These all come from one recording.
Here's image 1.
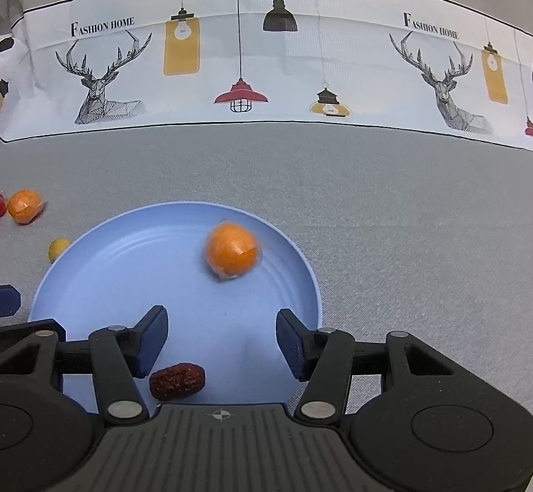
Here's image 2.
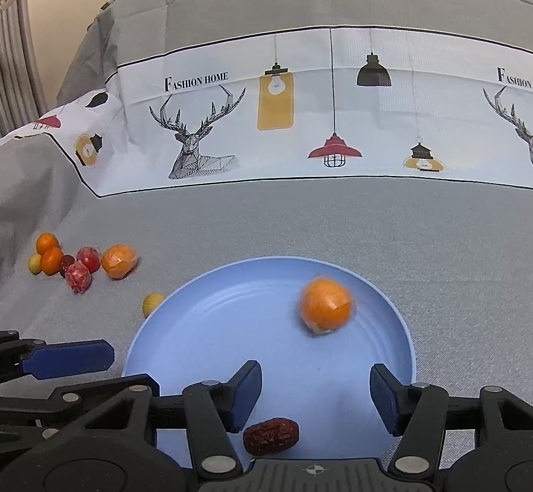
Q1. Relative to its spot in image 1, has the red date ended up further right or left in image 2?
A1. Right

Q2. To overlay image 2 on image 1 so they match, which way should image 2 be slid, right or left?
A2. Left

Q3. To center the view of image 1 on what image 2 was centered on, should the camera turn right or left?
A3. Left

